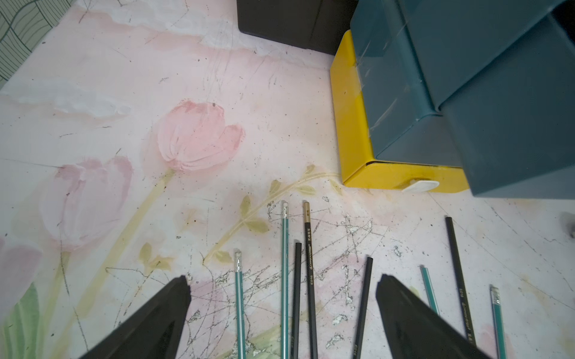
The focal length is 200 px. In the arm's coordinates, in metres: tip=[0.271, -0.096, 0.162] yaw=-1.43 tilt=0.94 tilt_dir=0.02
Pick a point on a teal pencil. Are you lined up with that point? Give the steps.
Teal pencil: pixel (238, 253)
Going straight down, the gripper lands at: (261, 284)
Error right in the picture ≈ -0.027 m
Error up in the picture ≈ 0.029 m
Picture right, in the arm's axes = (cos(yaw), sin(yaw)) = (cos(-1.43), sin(-1.43)) = (0.140, -0.990)
Picture up, in the arm's axes = (-sin(yaw), cos(yaw)) = (0.990, 0.140)
Move = error right × picture right + error up × picture up = -0.027 × (0.140, -0.990) + 0.029 × (0.990, 0.140) = (0.025, 0.031) m
New position = tip + move = (0.271, -0.096) + (0.025, 0.031) = (0.296, -0.065) m
Distance to move = √(0.025² + 0.031²) = 0.040 m
Lined up (within 0.02 m)? 0.040 ≥ 0.02, so no
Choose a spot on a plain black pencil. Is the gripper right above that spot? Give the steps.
Plain black pencil: pixel (298, 244)
Going straight down, the gripper lands at: (261, 284)
Error right in the picture ≈ 0.042 m
Error up in the picture ≈ 0.040 m
Picture right, in the arm's axes = (cos(yaw), sin(yaw)) = (cos(-1.43), sin(-1.43)) = (0.140, -0.990)
Picture up, in the arm's axes = (-sin(yaw), cos(yaw)) = (0.990, 0.140)
Move = error right × picture right + error up × picture up = 0.042 × (0.140, -0.990) + 0.040 × (0.990, 0.140) = (0.045, -0.036) m
New position = tip + move = (0.271, -0.096) + (0.045, -0.036) = (0.316, -0.132) m
Distance to move = √(0.045² + (-0.036)²) = 0.058 m
Lined up (within 0.02 m)? 0.058 ≥ 0.02, so no
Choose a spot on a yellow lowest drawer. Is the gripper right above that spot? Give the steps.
Yellow lowest drawer: pixel (366, 172)
Going straight down, the gripper lands at: (261, 284)
Error right in the picture ≈ 0.116 m
Error up in the picture ≈ 0.112 m
Picture right, in the arm's axes = (cos(yaw), sin(yaw)) = (cos(-1.43), sin(-1.43)) = (0.140, -0.990)
Picture up, in the arm's axes = (-sin(yaw), cos(yaw)) = (0.990, 0.140)
Move = error right × picture right + error up × picture up = 0.116 × (0.140, -0.990) + 0.112 × (0.990, 0.140) = (0.127, -0.099) m
New position = tip + move = (0.271, -0.096) + (0.127, -0.099) = (0.398, -0.195) m
Distance to move = √(0.127² + (-0.099)²) = 0.161 m
Lined up (within 0.02 m)? 0.161 ≥ 0.02, so no
